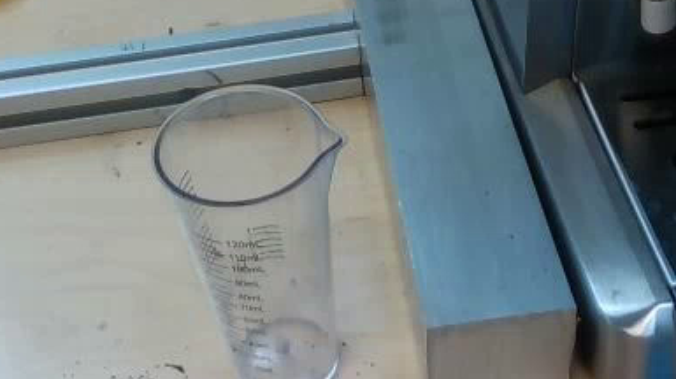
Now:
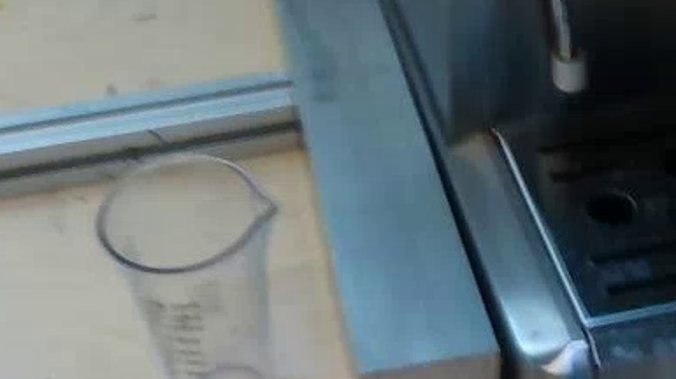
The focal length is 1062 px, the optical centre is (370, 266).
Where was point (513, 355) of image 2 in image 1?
[591, 316]
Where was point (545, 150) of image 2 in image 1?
[629, 97]
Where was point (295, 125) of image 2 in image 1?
[361, 69]
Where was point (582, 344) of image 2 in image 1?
[668, 306]
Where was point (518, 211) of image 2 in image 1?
[600, 163]
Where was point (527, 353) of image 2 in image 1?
[607, 314]
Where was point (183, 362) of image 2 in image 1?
[240, 308]
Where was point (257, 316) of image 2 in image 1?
[319, 265]
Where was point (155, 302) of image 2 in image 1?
[214, 245]
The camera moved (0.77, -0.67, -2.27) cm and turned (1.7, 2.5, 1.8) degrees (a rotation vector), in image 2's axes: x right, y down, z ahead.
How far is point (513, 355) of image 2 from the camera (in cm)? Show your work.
In image 1: (591, 316)
Lens distortion: small
Corrected for the turn = (591, 316) rotated by (-1.7, -2.5, -1.8) degrees = (545, 341)
Disparity in x = 545 − 513 = 32 px
Pixels from centre = 545 − 370 = 175 px
Depth = (focal length × move right − pixels from centre × move ahead) ÷ disparity = (1062 × 0.77 − 175 × (-2.27)) ÷ 32 = (817.74 − (-397.25)) ÷ 32 = 1214.99 ÷ 32 = 38.0 cm
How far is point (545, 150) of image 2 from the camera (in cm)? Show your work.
In image 1: (629, 97)
Lens distortion: small
Corrected for the turn = (629, 97) rotated by (-1.7, -2.5, -1.8) degrees = (575, 123)
Disparity in x = 575 − 545 = 30 px
Pixels from centre = 575 − 370 = 205 px
Depth = (focal length × move right − pixels from centre × move ahead) ÷ disparity = (1062 × 0.77 − 205 × (-2.27)) ÷ 30 = (817.74 − (-465.35)) ÷ 30 = 1283.09 ÷ 30 = 42.8 cm
